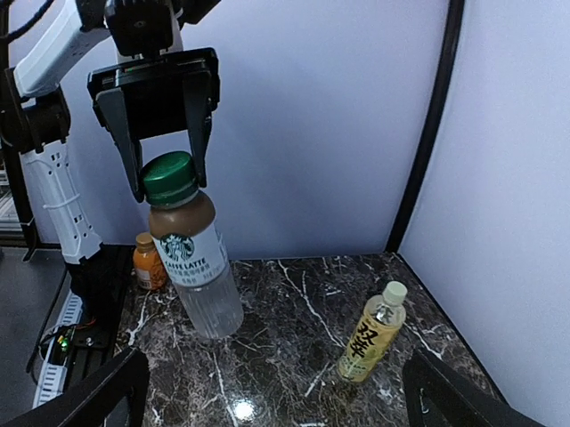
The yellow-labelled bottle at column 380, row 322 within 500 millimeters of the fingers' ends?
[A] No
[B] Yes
[B]

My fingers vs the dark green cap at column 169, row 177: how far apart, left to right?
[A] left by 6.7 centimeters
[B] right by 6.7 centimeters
[A]

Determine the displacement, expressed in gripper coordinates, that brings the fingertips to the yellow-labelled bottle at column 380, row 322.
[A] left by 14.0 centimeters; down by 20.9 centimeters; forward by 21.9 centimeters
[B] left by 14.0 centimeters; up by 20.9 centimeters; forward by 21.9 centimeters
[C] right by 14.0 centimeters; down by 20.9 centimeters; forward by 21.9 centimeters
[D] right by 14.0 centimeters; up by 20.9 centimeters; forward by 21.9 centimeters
[C]

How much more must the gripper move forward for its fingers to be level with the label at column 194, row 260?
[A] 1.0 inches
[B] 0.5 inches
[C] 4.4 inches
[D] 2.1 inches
[C]

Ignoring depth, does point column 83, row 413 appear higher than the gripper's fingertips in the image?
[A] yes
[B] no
[B]

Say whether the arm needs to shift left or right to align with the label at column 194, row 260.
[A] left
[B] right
[A]

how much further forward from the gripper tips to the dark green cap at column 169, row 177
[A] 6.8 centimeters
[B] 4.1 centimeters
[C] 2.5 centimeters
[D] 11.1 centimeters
[D]

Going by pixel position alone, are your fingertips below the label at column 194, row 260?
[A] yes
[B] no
[A]

